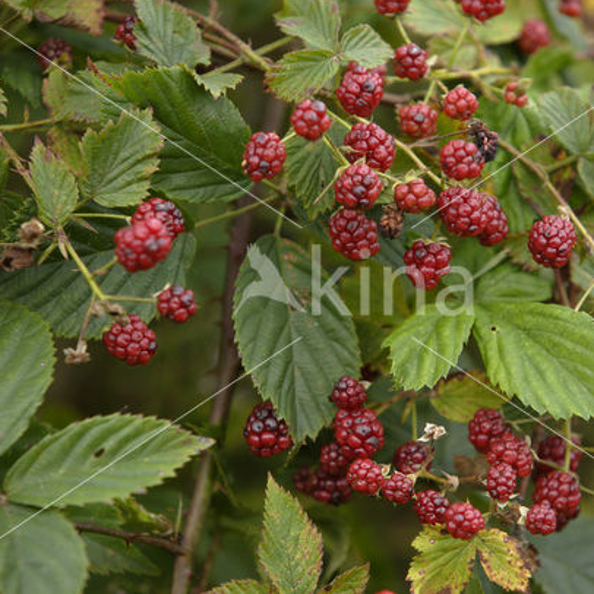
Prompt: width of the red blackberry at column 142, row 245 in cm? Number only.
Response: 1.5

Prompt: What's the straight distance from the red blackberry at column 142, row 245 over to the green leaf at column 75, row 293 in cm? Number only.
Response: 4.7

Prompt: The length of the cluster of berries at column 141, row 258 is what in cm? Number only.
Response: 4.6

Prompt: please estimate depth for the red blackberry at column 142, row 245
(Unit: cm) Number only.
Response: 29.3

